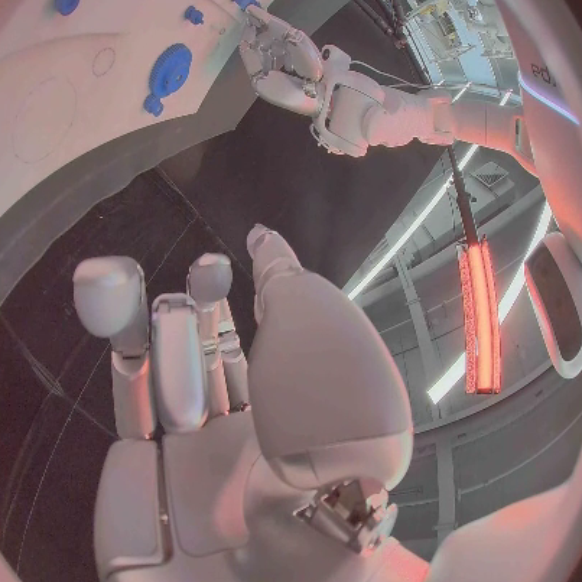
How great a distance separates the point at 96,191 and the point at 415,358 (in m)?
2.836

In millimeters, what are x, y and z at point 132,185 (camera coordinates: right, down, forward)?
(-576, -322, 526)

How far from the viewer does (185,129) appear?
12.45 inches

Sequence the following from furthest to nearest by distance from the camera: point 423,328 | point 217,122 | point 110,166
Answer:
point 423,328 → point 217,122 → point 110,166

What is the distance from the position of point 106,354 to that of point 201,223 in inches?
25.18

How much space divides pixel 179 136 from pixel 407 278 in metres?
2.739

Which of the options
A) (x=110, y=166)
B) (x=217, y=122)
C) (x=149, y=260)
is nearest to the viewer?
(x=110, y=166)

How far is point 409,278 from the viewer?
237.6 centimetres

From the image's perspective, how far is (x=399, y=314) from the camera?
2.647m

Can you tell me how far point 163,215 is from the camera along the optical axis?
687 millimetres

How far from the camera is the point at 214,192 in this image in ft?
2.634

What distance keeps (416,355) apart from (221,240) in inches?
96.58

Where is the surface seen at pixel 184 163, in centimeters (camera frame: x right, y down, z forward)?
(-45.5, -45.4, 70.2)

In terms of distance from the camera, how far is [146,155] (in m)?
0.246

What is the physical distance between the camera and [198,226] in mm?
851

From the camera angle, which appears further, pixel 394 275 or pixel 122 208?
pixel 394 275

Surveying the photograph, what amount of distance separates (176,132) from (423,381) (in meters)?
2.665

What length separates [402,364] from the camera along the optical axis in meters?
2.289

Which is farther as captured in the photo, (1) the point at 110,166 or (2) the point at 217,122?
(2) the point at 217,122

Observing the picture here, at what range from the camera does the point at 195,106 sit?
10.98 inches

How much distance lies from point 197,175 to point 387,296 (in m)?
2.988

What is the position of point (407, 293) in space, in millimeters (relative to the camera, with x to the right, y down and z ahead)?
(1482, 25, 2254)

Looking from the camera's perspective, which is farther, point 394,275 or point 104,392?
point 394,275
